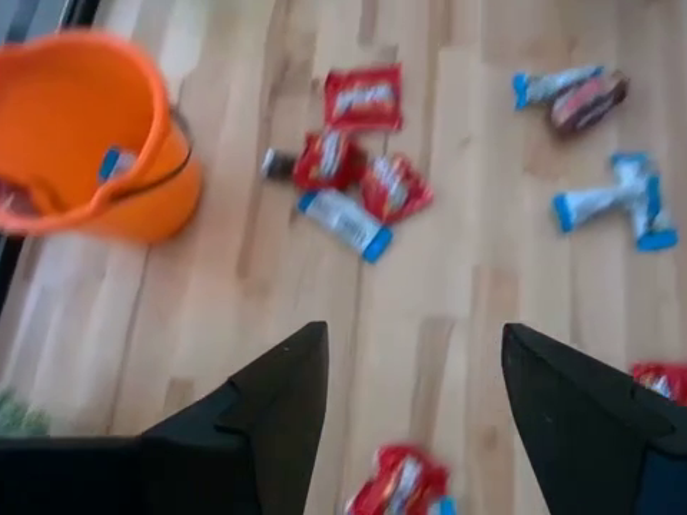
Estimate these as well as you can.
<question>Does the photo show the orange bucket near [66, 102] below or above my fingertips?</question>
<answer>above</answer>
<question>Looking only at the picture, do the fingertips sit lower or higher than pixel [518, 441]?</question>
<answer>higher</answer>
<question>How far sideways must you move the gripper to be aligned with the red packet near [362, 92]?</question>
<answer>0.9in to the left</answer>
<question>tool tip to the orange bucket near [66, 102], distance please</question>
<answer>~17.1in</answer>
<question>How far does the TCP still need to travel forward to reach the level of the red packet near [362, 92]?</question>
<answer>~16.0in</answer>
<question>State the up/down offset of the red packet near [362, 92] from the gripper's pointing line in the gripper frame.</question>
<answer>2.2in up</answer>
